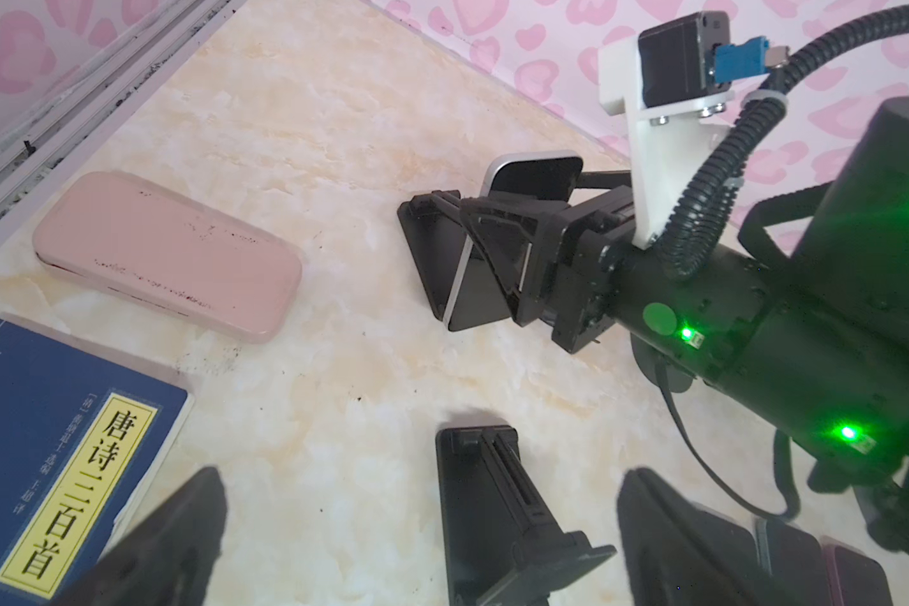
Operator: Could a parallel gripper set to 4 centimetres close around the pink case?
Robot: No.
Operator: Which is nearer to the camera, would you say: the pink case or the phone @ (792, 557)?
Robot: pink case
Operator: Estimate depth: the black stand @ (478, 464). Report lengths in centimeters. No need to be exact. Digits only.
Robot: 33
